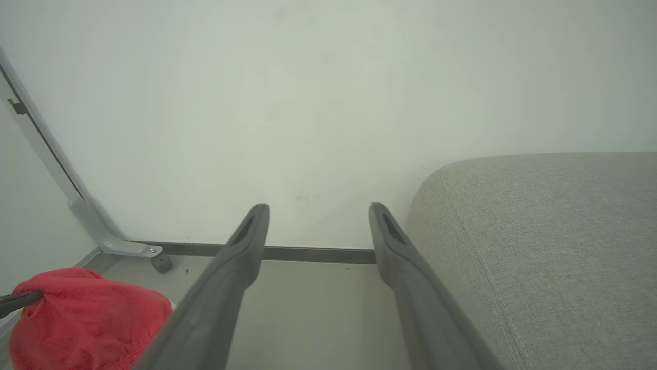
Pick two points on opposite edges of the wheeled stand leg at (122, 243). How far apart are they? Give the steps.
Actual span ~ 30.6 cm
Edge pixels: (74, 213), (167, 271)
Span in pixels = sqrt((167 - 74)**2 + (271 - 213)**2) = 110 px
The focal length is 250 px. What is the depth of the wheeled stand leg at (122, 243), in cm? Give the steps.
Depth = focal length * actual span / span in pixels = 250 * 30.6 / 110 = 69.5 cm
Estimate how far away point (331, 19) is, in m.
0.391
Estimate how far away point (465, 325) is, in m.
0.065
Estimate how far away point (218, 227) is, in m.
0.697
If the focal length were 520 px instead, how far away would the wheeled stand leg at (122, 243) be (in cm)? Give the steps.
Depth = focal length * actual span / span in pixels = 520 * 30.6 / 110 = 144.7 cm
